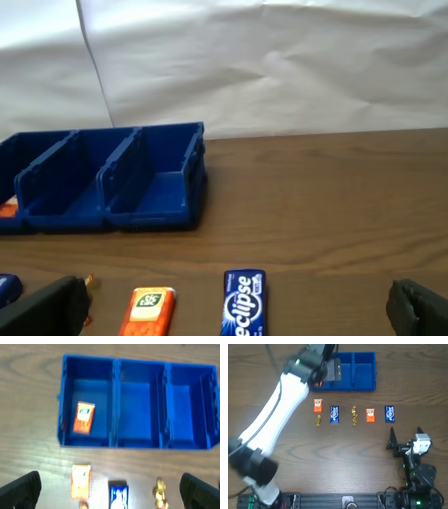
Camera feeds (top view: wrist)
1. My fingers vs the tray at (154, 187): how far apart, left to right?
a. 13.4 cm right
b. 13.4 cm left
b.
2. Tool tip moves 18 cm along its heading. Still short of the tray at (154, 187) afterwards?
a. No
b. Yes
b.
